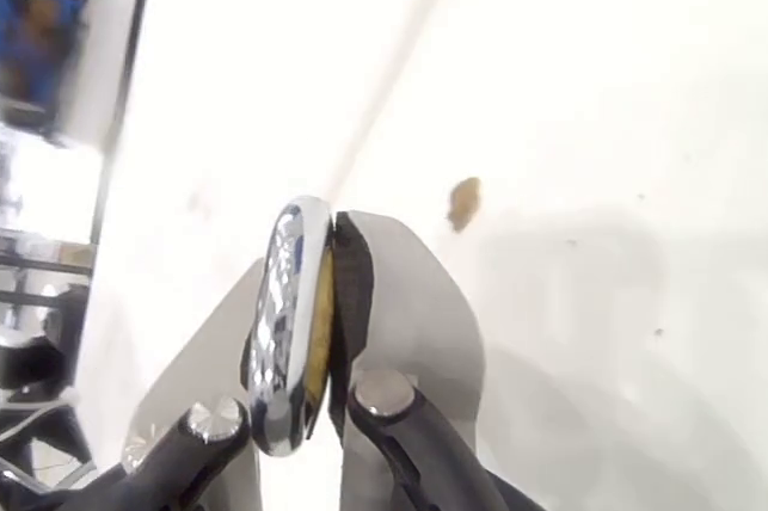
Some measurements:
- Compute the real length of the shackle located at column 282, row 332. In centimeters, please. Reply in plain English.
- Roughly 4.4 cm.
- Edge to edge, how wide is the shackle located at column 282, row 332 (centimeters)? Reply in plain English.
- Best guess: 1.3 cm.
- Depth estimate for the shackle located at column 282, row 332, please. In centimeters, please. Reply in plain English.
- Close to 9.2 cm.
